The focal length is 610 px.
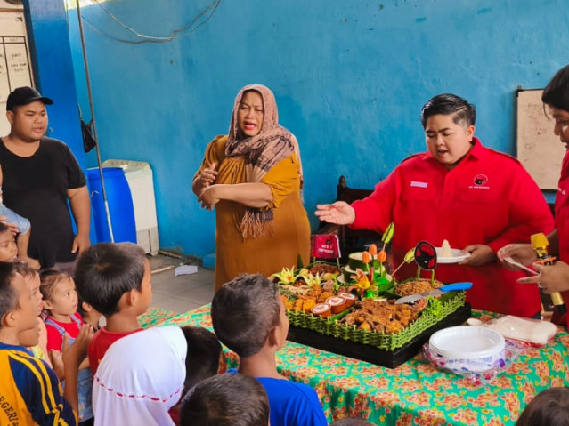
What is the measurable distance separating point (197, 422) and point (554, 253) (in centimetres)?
167

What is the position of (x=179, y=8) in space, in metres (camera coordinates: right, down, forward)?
(-1.07, -2.08, 6.15)

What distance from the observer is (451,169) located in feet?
9.09

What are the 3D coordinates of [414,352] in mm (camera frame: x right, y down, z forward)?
(438, 471, 2048)

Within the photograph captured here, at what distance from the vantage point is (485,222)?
2.69 m

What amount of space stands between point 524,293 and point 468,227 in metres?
0.38

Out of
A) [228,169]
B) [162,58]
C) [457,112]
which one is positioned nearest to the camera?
[457,112]

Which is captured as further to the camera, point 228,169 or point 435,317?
point 228,169

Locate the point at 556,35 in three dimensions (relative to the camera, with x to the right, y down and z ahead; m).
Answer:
(1.66, -1.09, 3.74)

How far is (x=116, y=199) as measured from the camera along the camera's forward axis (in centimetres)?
594

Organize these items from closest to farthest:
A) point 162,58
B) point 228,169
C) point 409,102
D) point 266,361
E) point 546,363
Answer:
1. point 266,361
2. point 546,363
3. point 228,169
4. point 409,102
5. point 162,58

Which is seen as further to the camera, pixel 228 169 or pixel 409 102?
pixel 409 102

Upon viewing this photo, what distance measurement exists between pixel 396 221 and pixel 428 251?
0.64m

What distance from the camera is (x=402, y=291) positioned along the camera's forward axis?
233 cm

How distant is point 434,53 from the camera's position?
4.30m

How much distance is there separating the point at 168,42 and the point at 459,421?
5.54 m

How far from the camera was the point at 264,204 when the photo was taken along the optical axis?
10.7 ft

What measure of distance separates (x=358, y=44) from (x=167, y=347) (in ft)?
11.8

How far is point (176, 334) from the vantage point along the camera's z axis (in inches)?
68.2

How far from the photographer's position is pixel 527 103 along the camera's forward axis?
3.91 m

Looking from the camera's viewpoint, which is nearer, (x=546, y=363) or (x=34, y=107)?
(x=546, y=363)

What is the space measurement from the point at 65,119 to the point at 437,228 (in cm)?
296

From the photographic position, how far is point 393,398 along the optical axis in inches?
70.4
